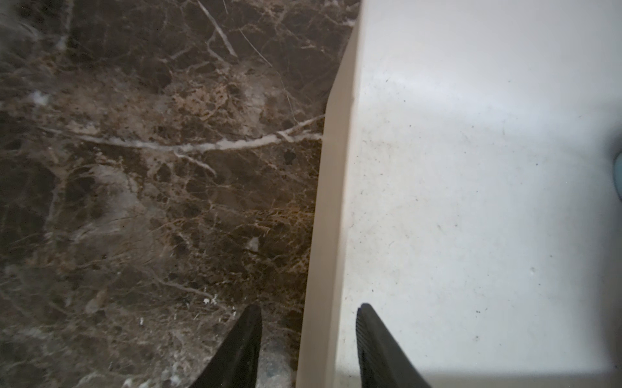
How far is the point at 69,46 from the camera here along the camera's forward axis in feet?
0.41

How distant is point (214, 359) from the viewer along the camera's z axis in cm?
6.5

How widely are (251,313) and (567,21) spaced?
0.640 ft

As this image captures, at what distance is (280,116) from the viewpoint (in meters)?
0.14

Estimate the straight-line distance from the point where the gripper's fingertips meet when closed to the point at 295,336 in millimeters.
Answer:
47

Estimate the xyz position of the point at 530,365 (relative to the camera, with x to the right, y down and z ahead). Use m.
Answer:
(0.154, 0.112, 0.152)

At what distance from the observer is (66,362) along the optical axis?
10.9cm

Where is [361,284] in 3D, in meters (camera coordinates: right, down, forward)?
(0.033, 0.053, 0.137)

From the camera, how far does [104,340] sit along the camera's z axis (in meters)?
0.11

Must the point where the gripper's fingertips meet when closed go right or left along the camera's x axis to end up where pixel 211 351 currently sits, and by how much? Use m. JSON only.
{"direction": "left", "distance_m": 0.054}

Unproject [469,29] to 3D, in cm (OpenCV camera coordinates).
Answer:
(8.5, -8.1, 11.6)

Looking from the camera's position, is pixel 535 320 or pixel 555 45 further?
pixel 535 320

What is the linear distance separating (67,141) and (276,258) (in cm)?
13.0

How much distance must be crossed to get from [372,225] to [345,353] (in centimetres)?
7.4

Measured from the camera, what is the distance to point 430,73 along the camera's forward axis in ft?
0.49

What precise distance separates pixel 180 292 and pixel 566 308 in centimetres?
26.8

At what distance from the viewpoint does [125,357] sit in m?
0.11

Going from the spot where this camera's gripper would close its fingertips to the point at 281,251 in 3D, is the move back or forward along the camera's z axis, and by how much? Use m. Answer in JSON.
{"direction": "forward", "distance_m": 0.041}

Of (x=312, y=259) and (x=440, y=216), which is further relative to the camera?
(x=440, y=216)

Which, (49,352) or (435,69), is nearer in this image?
(49,352)

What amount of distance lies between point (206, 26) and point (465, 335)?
10.09 inches

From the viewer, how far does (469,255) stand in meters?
0.15

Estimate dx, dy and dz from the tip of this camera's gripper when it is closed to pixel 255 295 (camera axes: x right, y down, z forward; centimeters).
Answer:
(-3.1, 0.5, 3.5)

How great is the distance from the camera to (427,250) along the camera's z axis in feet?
0.48

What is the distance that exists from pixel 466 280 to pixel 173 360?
186 mm
